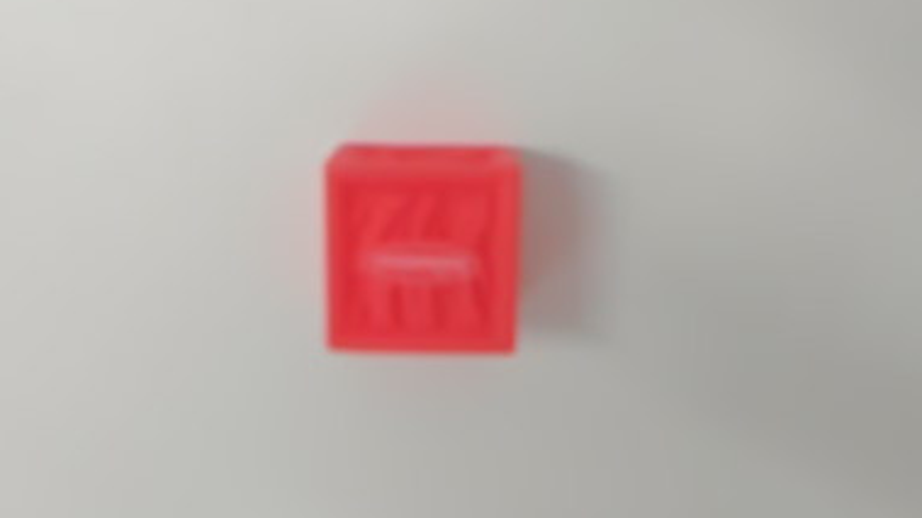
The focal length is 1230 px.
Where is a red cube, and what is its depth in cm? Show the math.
Pixel: (422, 220)
Endpoints: (329, 249), (516, 249)
Apparent size = 516 - 329 = 187 px
Actual size ≈ 5.2 cm
Distance = focal length × actual size / apparent size = 1230 × 5.2 / 187 = 34.2 cm
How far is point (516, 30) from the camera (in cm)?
37.2
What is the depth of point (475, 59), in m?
0.37
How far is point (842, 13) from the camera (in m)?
0.37
